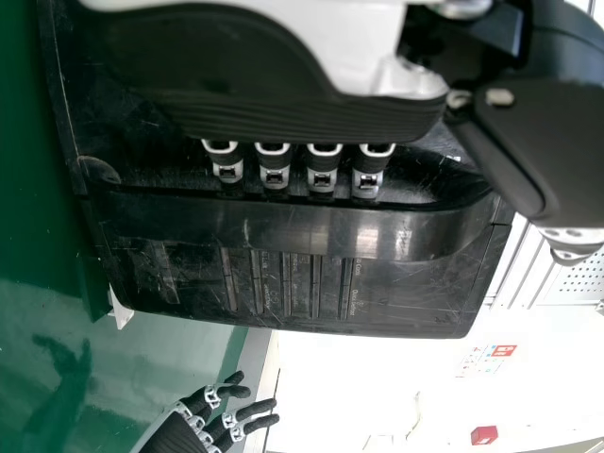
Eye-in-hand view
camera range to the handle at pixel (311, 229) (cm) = 14.9
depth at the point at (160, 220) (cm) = 15.4
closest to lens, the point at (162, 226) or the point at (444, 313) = point at (162, 226)
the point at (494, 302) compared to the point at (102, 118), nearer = point at (102, 118)
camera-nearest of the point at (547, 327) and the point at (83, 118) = point at (83, 118)
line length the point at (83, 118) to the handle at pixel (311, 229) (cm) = 13.4
